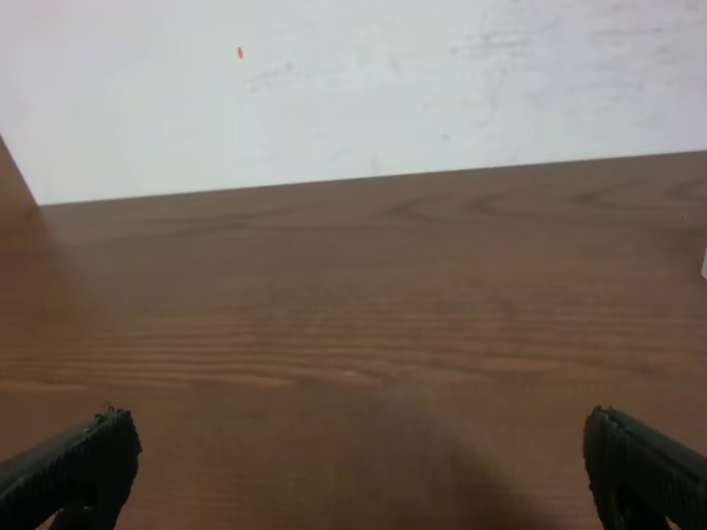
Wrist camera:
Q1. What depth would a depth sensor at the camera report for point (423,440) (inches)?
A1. 11.1 inches

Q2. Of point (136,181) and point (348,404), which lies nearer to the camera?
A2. point (348,404)

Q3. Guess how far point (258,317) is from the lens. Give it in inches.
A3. 15.8 inches

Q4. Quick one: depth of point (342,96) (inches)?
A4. 22.0 inches

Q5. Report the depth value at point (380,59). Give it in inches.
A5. 20.9 inches

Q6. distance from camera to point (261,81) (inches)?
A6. 22.1 inches

